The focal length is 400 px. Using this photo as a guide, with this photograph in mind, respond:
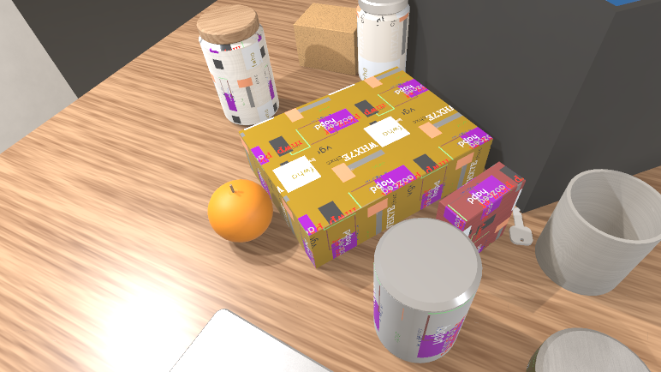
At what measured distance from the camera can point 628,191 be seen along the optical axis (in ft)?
1.122

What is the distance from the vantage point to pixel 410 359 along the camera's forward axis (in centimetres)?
32.6

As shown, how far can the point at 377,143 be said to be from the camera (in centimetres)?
42.5

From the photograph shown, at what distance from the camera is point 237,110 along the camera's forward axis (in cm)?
52.8

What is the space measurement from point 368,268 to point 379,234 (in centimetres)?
4.2

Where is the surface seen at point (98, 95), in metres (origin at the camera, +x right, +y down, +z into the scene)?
(-0.355, -0.139, 0.629)

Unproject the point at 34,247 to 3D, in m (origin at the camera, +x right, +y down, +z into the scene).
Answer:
(-0.320, 0.067, 0.447)

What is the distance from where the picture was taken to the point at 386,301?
0.276m

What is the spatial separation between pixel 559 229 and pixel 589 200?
0.060 meters

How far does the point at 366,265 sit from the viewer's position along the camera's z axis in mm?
398

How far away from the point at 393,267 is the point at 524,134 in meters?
0.211

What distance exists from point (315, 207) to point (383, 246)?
0.109 meters

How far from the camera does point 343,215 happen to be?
366mm

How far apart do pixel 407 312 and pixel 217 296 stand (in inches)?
8.05

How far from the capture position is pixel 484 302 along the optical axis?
363 millimetres

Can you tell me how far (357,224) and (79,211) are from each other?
1.083 ft

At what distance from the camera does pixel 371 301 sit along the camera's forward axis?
373mm

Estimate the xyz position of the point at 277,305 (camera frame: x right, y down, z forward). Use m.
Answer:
(-0.049, 0.112, 0.378)
